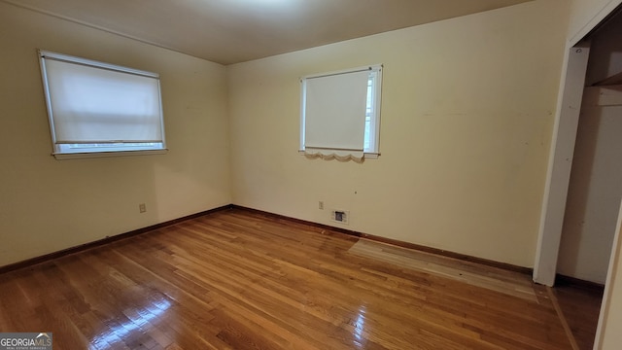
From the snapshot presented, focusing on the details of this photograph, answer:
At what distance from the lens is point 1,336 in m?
1.53

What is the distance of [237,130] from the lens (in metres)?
4.08

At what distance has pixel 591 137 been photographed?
6.47ft

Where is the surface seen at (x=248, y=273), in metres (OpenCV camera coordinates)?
(-0.58, 0.91, 2.28)

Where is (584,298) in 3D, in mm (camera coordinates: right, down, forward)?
(2162, 979, 1950)

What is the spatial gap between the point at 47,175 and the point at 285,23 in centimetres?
278

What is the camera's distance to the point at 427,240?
271 centimetres

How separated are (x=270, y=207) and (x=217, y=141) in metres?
1.40

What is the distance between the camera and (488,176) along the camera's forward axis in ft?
7.75

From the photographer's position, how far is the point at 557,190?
2.00 m

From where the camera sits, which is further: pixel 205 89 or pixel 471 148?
pixel 205 89

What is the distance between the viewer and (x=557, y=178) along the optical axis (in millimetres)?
1995

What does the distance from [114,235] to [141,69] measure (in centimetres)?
203

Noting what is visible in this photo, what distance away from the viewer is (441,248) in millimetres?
2645

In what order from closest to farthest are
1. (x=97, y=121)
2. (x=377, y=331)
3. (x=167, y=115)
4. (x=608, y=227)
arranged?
(x=377, y=331) < (x=608, y=227) < (x=97, y=121) < (x=167, y=115)

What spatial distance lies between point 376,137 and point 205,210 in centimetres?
289

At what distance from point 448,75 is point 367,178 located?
134 centimetres

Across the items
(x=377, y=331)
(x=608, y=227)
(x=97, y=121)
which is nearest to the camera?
(x=377, y=331)

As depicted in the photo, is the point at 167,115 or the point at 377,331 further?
the point at 167,115

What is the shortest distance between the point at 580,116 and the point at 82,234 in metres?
4.84

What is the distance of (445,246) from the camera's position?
8.61ft

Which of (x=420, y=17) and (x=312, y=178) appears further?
(x=312, y=178)

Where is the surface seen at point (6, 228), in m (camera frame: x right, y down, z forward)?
(-2.75, 0.49, 2.22)
